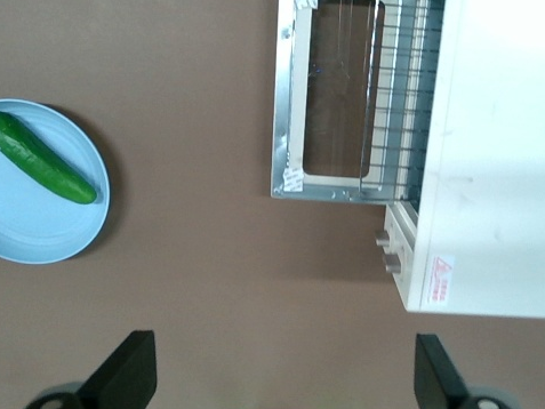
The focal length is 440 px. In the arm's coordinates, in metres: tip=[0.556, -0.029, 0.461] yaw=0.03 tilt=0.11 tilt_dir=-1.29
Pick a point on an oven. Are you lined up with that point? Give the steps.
Oven: pixel (535, 126)
Where the gripper would land: (306, 142)
Gap right in the picture ≈ 0.210 m
Gap up in the picture ≈ 0.041 m
Picture right, in the arm's axes = (cos(yaw), sin(yaw)) = (cos(0.03), sin(0.03)) = (1.000, 0.030)
Picture up, in the arm's axes = (-sin(yaw), cos(yaw)) = (-0.030, 1.000)
Move = gap right × picture right + gap up × picture up = 0.210 × (1.000, 0.030) + 0.041 × (-0.030, 1.000) = (0.209, 0.047) m
New position = tip + move = (0.556, -0.029) + (0.209, 0.047) = (0.765, 0.018) m
Distance to move = √(0.209² + 0.047²) = 0.214 m
Lined up (within 0.02 m)? 0.214 ≥ 0.02, so no
